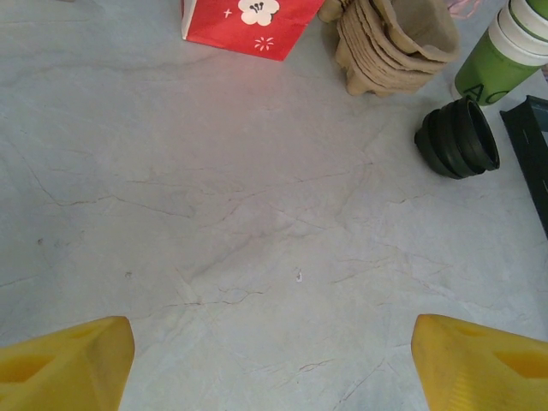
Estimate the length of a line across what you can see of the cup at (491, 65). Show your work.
Real size ~ 7.2 cm
Edge pixels: (473, 51), (516, 85)
Apparent size = sqrt((516 - 473)**2 + (85 - 51)**2) = 55 px
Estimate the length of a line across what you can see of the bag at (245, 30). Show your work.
Real size ~ 11.7 cm
Edge pixels: (181, 30), (303, 30)
Apparent size = 303 - 181 = 122 px
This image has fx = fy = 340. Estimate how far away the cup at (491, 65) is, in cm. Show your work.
Depth = focal length * real size / apparent size = 340 * 7.2 / 55 = 44.5 cm
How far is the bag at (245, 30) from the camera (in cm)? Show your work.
Depth = focal length * real size / apparent size = 340 * 11.7 / 122 = 32.6 cm
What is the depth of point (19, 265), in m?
0.213
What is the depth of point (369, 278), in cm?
31.7
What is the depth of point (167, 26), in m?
0.323
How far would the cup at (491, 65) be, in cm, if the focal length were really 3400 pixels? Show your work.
Depth = focal length * real size / apparent size = 3400 * 7.2 / 55 = 445.1 cm
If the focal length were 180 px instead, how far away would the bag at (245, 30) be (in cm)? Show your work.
Depth = focal length * real size / apparent size = 180 * 11.7 / 122 = 17.3 cm
